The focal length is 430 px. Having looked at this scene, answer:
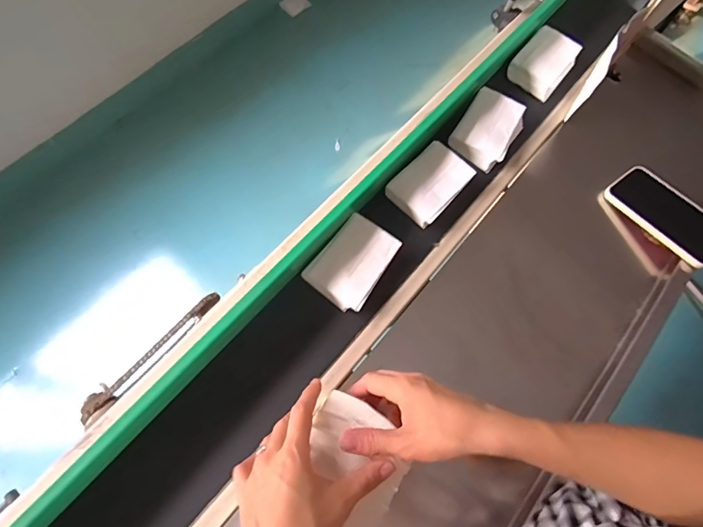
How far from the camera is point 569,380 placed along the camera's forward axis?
50.6 cm

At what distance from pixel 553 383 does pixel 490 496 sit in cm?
16.2

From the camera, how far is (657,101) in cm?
69.6

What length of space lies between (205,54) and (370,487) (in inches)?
90.82

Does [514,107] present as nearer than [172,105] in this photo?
Yes

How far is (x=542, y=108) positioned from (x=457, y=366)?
0.411 m

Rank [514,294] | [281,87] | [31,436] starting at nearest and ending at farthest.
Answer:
[514,294]
[31,436]
[281,87]

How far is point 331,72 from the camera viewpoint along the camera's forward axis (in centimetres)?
184.3

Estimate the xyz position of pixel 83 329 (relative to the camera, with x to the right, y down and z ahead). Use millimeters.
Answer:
(-1132, 279, 1835)

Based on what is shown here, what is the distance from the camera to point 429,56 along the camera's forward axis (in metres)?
2.127

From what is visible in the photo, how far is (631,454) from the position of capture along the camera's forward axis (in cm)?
35.4

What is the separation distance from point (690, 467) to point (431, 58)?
2.145 m

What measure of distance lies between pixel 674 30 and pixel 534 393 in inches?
102.22

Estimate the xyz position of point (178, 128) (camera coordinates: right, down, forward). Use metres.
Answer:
(-0.867, -0.676, 2.175)

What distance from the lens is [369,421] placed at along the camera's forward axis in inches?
16.34

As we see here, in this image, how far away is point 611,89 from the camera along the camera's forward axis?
2.295ft

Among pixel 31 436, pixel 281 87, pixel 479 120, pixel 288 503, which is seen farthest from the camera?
pixel 281 87

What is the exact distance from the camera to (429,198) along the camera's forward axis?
560mm

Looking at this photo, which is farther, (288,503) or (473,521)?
(473,521)

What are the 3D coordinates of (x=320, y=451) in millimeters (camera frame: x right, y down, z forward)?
(-28, 172, 396)

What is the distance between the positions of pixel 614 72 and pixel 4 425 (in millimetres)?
2078

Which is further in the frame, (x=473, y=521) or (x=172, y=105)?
(x=172, y=105)

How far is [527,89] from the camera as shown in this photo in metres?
0.662
